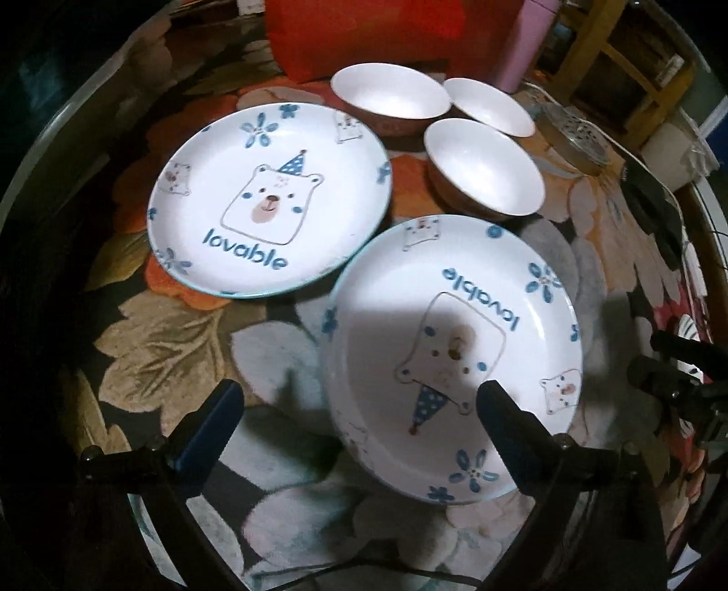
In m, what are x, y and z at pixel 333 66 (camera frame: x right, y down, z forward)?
(-0.037, -0.296, 0.255)

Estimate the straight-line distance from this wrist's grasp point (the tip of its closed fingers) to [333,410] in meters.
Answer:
0.025

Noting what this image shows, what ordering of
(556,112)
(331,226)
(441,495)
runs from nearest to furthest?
(441,495) < (331,226) < (556,112)

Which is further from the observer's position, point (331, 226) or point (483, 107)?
point (483, 107)

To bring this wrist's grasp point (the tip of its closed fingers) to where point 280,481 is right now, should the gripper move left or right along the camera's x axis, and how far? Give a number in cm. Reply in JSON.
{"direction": "left", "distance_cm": 5.3}

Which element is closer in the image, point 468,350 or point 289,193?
point 468,350

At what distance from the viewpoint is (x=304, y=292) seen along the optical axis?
0.190 metres

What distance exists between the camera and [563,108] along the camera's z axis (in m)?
0.290

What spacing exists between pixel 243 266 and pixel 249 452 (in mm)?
126

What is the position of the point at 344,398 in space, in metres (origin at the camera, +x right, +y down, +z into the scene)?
(-0.011, 0.053, 0.152)

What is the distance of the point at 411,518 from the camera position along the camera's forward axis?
0.150m

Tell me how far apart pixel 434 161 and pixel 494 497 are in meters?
0.223

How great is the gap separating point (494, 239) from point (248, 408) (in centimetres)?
20.5

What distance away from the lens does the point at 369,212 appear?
0.595 ft

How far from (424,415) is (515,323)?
3.85 inches

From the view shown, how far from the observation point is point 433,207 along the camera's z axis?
0.737 feet

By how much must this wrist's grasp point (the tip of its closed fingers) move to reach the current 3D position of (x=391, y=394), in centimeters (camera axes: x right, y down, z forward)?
(1.8, 2.1, 3.6)

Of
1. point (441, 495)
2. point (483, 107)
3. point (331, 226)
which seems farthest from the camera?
point (483, 107)

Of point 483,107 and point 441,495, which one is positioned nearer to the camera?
point 441,495

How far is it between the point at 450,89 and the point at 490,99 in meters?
0.059

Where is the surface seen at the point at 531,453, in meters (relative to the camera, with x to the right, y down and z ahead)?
(0.051, 0.045, 0.065)

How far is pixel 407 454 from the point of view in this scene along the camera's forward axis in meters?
0.154

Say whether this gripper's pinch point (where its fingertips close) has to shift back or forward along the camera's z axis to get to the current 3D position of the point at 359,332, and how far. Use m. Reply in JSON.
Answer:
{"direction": "forward", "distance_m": 0.040}

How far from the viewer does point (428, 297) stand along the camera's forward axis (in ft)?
0.616

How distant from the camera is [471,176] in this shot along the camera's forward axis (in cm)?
22.1

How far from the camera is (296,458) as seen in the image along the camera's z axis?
0.515 ft

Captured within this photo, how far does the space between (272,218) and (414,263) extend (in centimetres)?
10.8
